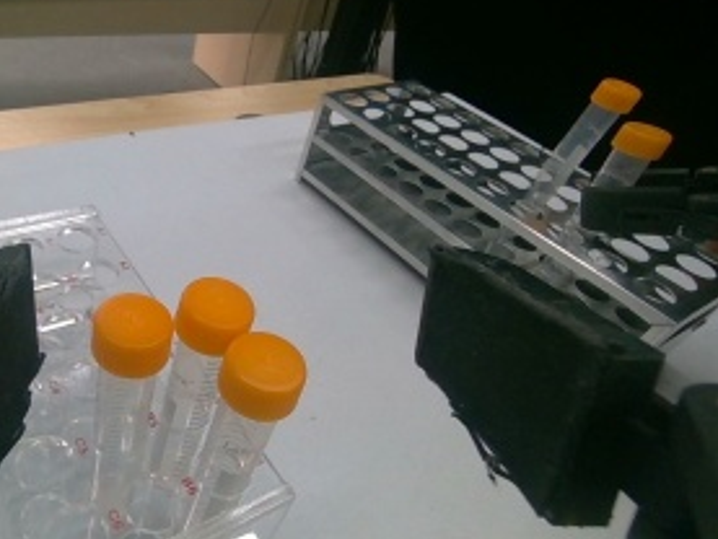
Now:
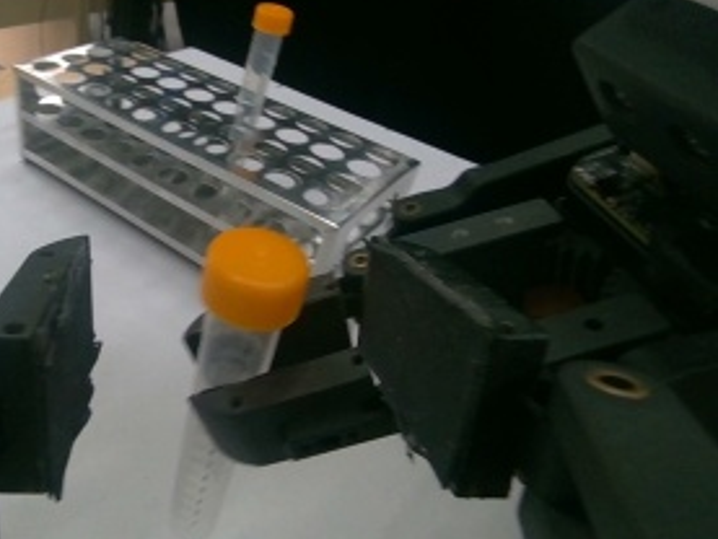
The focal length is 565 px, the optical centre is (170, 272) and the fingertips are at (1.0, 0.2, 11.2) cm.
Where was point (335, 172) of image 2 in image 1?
[664, 264]
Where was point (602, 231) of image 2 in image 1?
out of view
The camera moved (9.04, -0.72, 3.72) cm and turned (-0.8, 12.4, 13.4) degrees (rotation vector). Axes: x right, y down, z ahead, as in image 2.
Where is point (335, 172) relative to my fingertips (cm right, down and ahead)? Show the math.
In image 1: (664, 264)
Lens distortion: small
Corrected for the turn = (664, 264) rotated by (0.8, -12.4, -13.4) degrees = (468, 172)
Parallax in x = 468 - 335 = 133 px
Pixels from centre = 468 - 170 = 298 px
Depth = (focal length · move right - pixels from centre · move ahead) / parallax = (565 · 9.04 - 298 · 3.72) / 133 = (5107.6 - 1108.56) / 133 = 3999.04 / 133 = 30.1 cm
Right of the camera = (x - centre x) · depth / focal length = (335 - 170) · 30.1 / 565 = 8.8 cm
Down from the camera = (y - centre y) · depth / focal length = (172 - 272) · 30.1 / 565 = -5.3 cm
From the fingertips = (right, down, depth) - fingertips = (8.8, -5.3, 30.1) - (1.0, 0.2, 11.2) = (7.8, -5.5, 18.9) cm
Between the fingers? no
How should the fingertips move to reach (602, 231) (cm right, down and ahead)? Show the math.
In image 1: out of view, so can't triangulate
Estimated depth ≈ 12.7 cm
Right of the camera = (x - centre x) · depth / focal length = (602 - 170) · 12.7 / 565 = 9.7 cm
Down from the camera = (y - centre y) · depth / focal length = (231 - 272) · 12.7 / 565 = -0.9 cm
From the fingertips = (right, down, depth) - fingertips = (9.7, -0.9, 12.7) - (1.0, 0.2, 11.2) = (8.7, -1.1, 1.5) cm
Between the fingers? no
